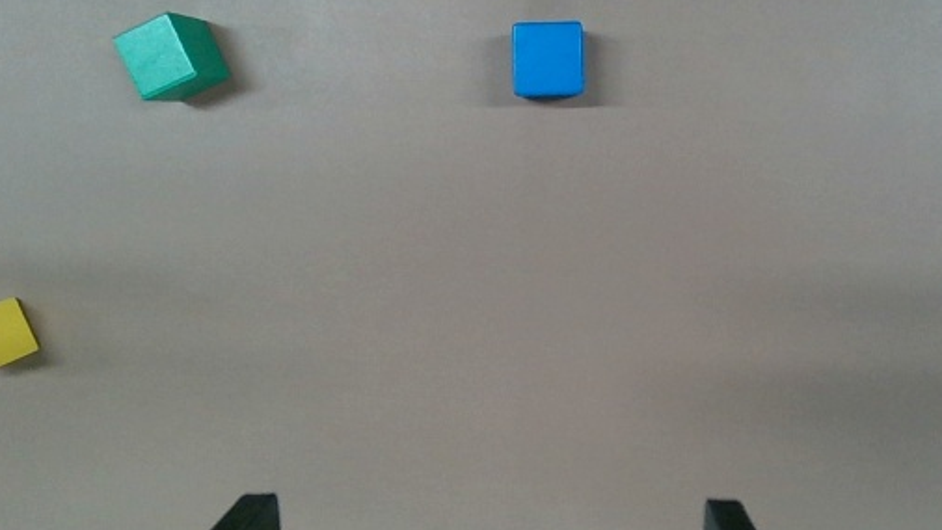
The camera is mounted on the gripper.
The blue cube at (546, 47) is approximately five centimetres in width.
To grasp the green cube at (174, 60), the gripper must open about seven centimetres.
